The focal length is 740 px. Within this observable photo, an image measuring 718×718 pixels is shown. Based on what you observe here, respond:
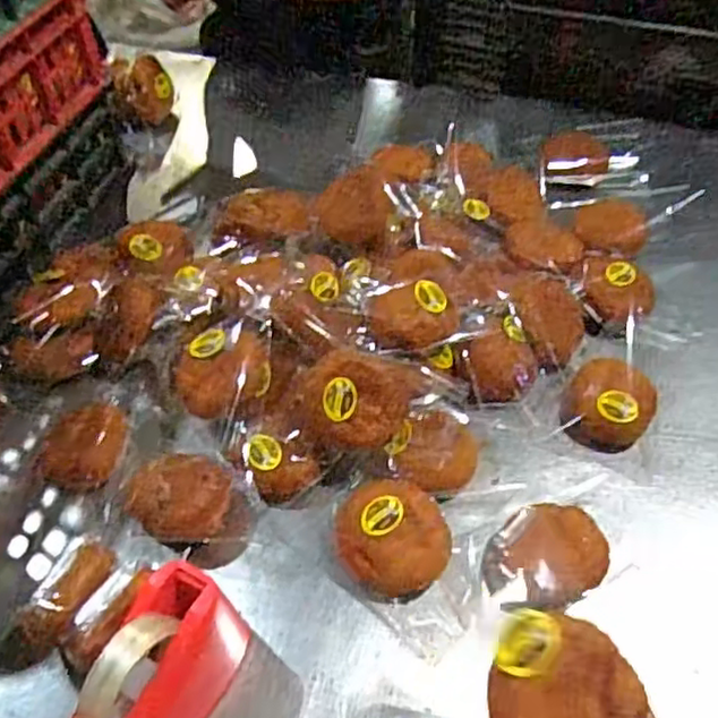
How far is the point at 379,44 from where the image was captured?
1274 millimetres

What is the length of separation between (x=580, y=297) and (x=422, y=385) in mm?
235

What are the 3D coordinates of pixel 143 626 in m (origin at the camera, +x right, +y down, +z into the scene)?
(-0.164, 0.203, 0.564)

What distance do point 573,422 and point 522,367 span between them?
0.257ft

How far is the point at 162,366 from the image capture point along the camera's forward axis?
2.691ft

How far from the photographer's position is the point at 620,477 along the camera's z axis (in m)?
0.755

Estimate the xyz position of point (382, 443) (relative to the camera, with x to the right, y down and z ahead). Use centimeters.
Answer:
(2.2, 8.1, 71.3)

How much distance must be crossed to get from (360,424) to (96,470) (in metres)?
0.272

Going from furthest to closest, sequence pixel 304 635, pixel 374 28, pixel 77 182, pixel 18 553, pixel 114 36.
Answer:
pixel 114 36, pixel 374 28, pixel 77 182, pixel 18 553, pixel 304 635

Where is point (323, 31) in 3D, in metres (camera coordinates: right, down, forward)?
(-0.060, -0.551, 1.250)

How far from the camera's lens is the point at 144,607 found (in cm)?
58.2

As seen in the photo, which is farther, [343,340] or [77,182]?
[77,182]

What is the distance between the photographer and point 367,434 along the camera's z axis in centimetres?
70.4

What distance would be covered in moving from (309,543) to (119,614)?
189mm

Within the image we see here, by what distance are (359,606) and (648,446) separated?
1.135ft

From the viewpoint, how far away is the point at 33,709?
63.3cm

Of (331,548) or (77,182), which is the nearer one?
(331,548)

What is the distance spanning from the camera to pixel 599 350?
2.657 ft

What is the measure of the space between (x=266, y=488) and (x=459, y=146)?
1.879 ft

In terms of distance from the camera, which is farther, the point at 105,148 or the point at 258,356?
the point at 105,148

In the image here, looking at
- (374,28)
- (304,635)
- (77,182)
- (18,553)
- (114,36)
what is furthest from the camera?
(114,36)

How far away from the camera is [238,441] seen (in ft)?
2.414

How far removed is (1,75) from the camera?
849 mm
